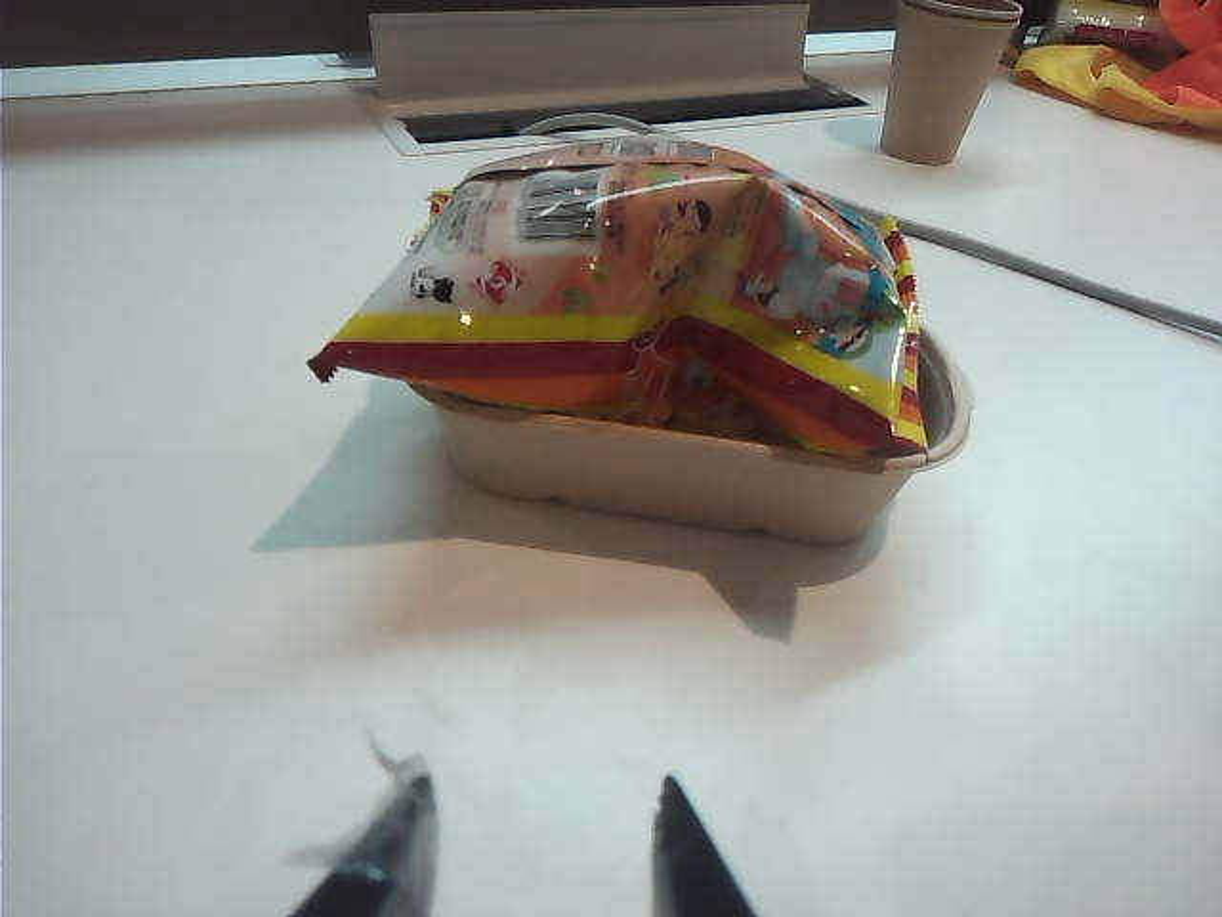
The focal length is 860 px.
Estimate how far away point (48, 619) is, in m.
0.24
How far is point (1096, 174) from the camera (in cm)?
61.7
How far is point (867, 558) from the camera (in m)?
0.29
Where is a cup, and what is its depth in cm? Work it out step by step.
Position in the image: (948, 39)
Opposite edges: (889, 73), (986, 84)
Apparent span = √((986 - 889)² + (84 - 73)²) = 98 px
Real span ≈ 6.3 cm
Depth = focal length × real span / apparent span = 860 × 6.3 / 98 = 55.3 cm
